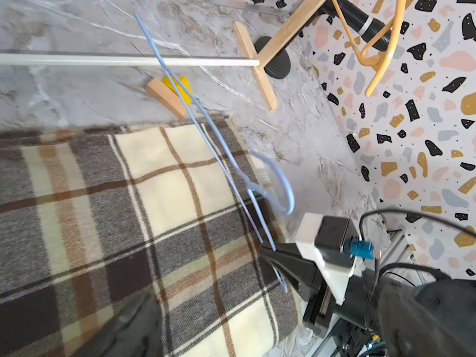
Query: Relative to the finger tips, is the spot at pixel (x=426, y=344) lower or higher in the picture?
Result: lower
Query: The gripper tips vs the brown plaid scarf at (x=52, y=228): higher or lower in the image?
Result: lower
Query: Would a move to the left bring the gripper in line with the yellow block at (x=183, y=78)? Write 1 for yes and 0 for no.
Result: 1
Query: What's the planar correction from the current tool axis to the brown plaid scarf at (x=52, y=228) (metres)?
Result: left by 0.233; down by 0.096
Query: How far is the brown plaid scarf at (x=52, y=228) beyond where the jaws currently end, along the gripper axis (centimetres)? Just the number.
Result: 14.8
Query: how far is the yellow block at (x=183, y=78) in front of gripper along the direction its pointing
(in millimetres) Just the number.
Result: 413
